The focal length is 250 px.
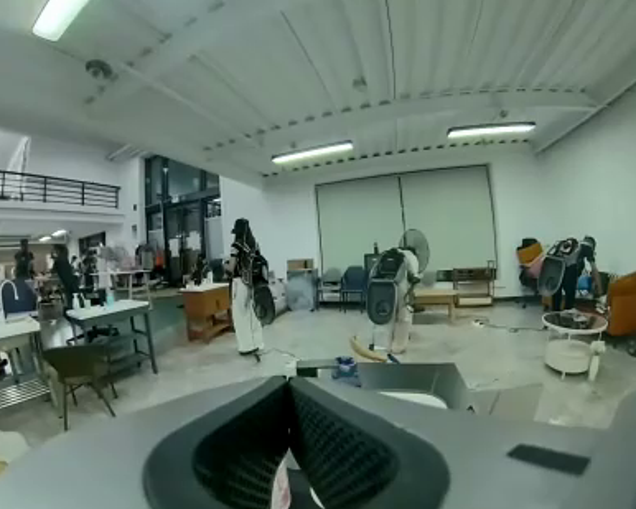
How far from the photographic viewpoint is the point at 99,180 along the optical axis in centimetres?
450.7

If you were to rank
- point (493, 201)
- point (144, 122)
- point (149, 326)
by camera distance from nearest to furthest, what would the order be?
1. point (149, 326)
2. point (144, 122)
3. point (493, 201)

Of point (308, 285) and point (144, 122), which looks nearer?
point (144, 122)

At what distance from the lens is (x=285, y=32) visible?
157.8cm

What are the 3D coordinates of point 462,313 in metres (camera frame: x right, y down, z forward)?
(2.439, 0.984, 3.907)

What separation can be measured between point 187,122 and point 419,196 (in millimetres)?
4166

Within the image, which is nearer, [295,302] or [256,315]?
[256,315]

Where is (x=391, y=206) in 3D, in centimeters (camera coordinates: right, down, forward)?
(143.3, -92.7, 477.0)

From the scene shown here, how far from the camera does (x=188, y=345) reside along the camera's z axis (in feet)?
9.711

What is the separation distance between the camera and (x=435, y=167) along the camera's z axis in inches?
178.07

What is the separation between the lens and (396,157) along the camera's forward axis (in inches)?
183.32

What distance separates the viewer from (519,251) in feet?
13.184

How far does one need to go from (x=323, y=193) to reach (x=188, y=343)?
370.1cm

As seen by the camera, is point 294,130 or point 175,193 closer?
point 294,130

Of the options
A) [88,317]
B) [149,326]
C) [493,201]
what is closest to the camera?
[88,317]

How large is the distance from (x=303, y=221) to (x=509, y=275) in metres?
4.203

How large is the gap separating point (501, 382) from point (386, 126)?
3425 millimetres

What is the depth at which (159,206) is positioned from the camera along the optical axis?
4.908 m

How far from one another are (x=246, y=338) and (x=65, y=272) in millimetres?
2095

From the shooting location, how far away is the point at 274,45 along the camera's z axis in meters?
1.712

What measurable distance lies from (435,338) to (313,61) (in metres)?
3.391

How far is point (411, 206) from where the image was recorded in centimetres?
473.4

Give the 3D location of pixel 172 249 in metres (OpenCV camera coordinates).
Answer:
(-3.329, -0.120, 5.121)
